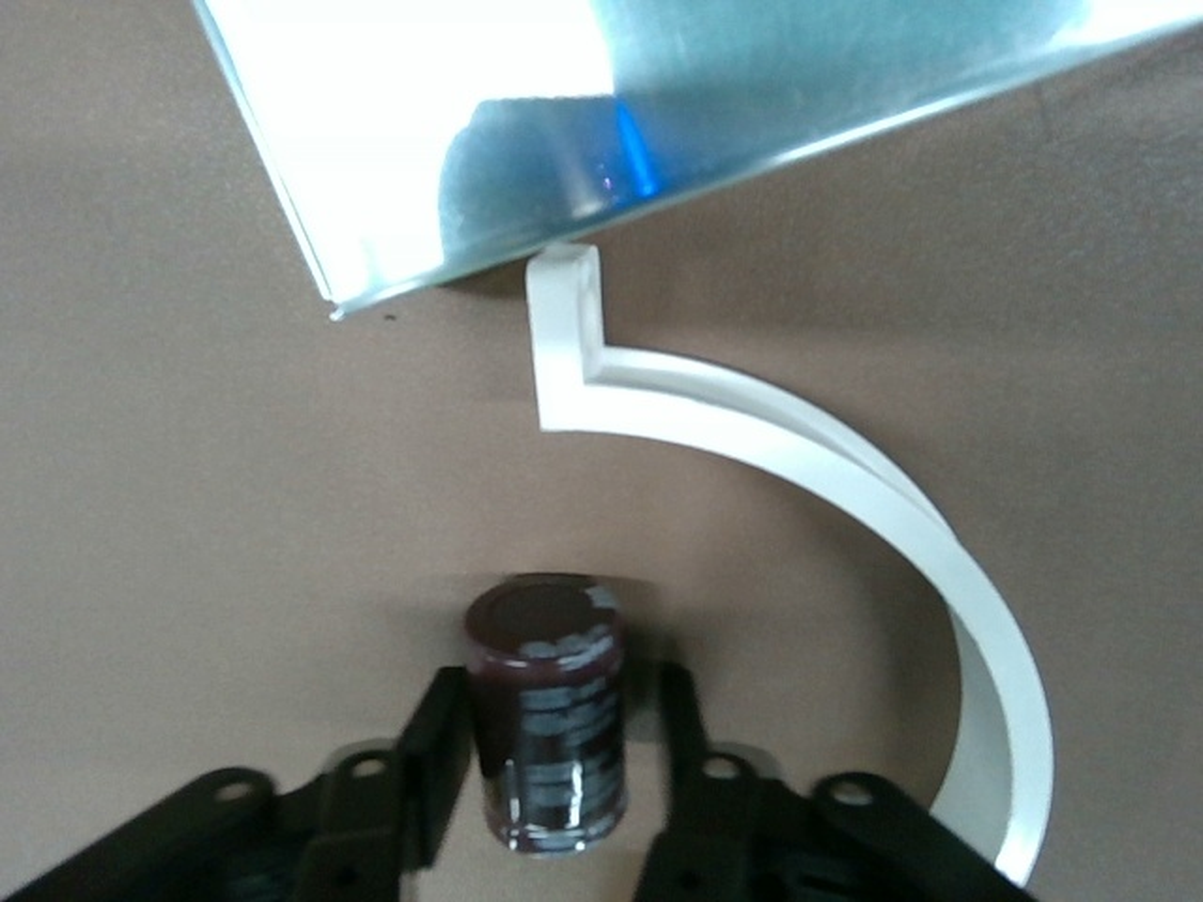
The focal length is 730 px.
Does the width of the capacitor at x=546, y=630 exceed 0.47 inches?
Answer:
Yes
Tell me how far into the scene the white curved bracket at x=653, y=395 sits, measured from the camera. Answer in inches.
Answer:
Approximately 4.3 inches
Length of the capacitor at x=546, y=630 in inches?
Answer:
Approximately 2.0 inches
